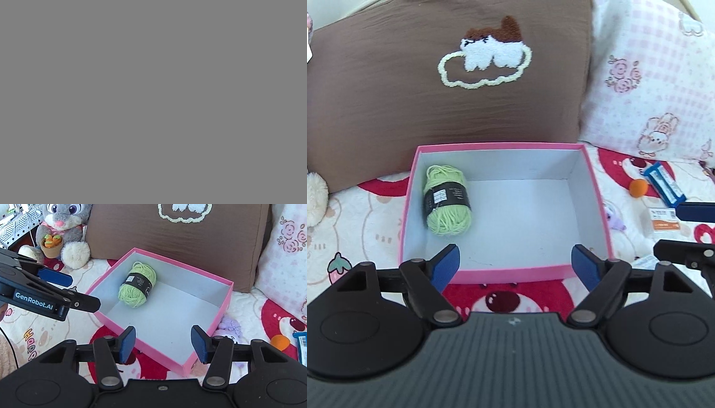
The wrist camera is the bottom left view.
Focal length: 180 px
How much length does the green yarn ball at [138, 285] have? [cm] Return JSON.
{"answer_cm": 12.2}
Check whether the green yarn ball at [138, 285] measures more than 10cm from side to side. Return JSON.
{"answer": false}
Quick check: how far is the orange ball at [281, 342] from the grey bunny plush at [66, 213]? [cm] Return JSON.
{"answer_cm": 74.3}
